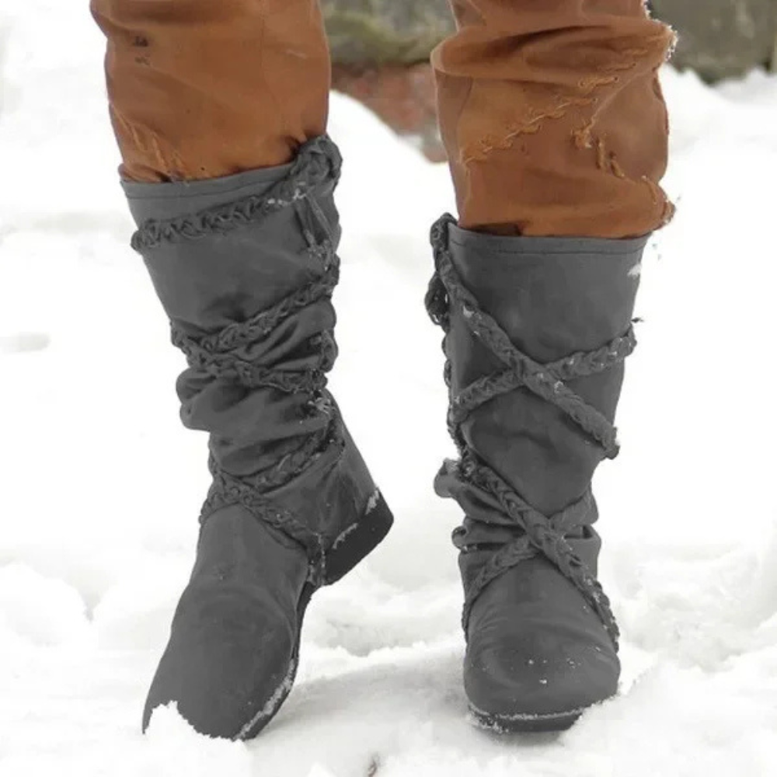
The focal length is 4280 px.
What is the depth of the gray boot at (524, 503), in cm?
286.7
